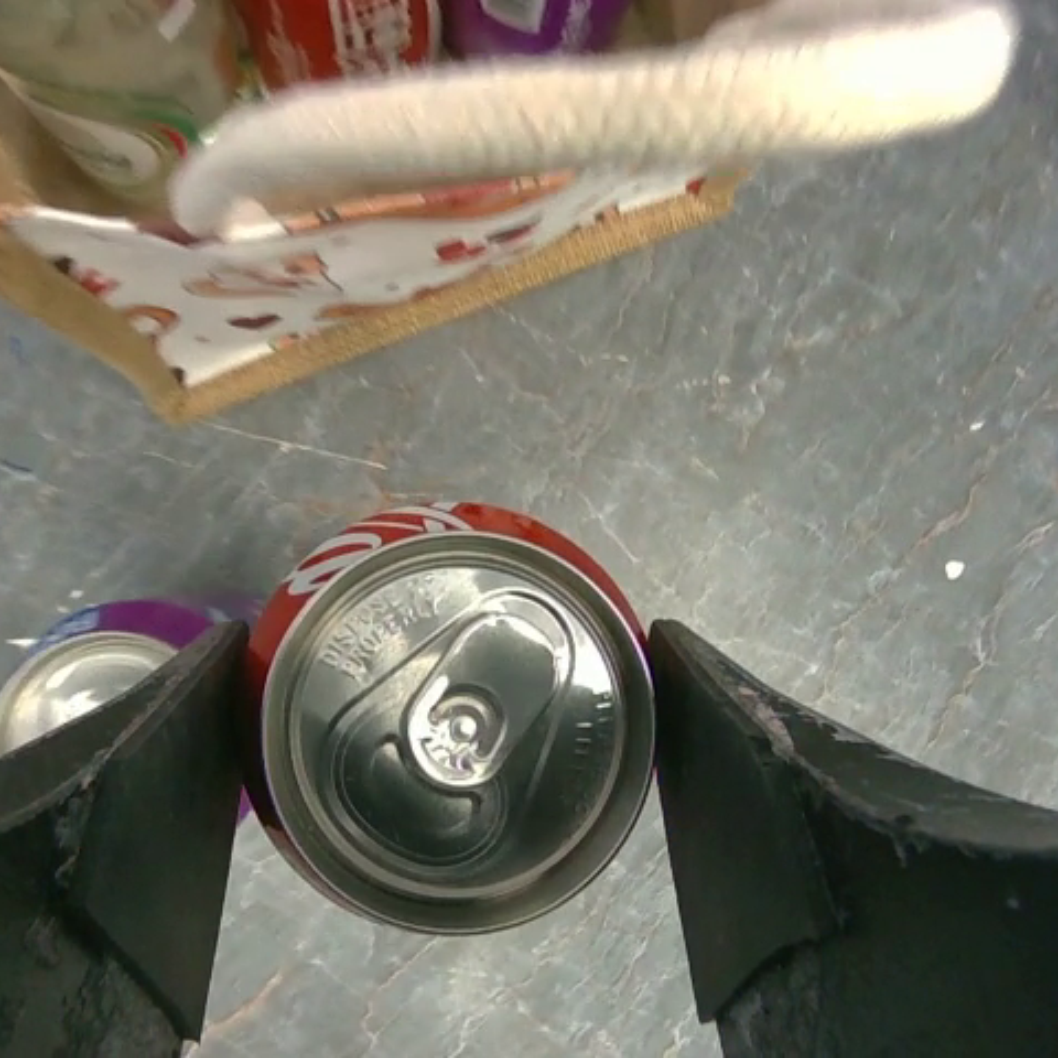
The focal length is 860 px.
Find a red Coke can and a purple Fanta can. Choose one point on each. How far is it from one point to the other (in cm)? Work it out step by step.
Red Coke can: pixel (303, 38), depth ~ 23.6 cm
Purple Fanta can: pixel (483, 38), depth ~ 28.1 cm
Difference in the image plane ~ 5.7 cm
Depth difference = 28.1 - 23.6 = 4.5 cm
Distance = sqrt(difference in the image plane**2 + depth difference**2) = sqrt(5.7**2 + 4.5**2) = 7.3 cm
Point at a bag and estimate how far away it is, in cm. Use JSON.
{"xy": [287, 274], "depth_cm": 21.4}
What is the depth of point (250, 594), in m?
0.304
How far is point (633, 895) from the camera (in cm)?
30.8
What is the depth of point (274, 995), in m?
0.299
